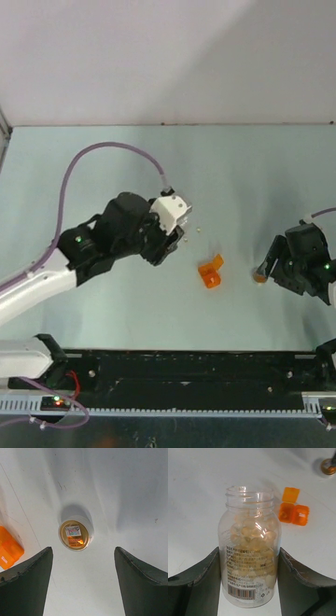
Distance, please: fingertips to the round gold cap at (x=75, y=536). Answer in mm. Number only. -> 23
